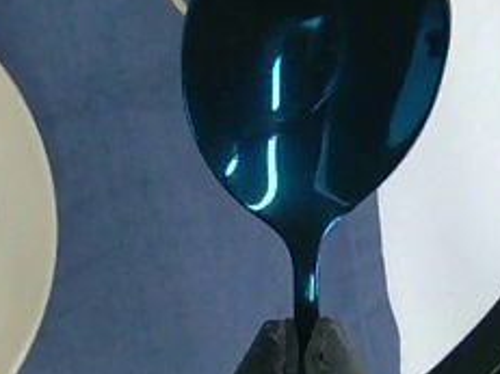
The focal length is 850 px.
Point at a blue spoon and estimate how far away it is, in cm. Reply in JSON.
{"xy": [319, 61], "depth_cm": 12.8}
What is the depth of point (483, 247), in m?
0.513
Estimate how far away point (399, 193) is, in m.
0.462
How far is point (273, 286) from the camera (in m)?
0.418
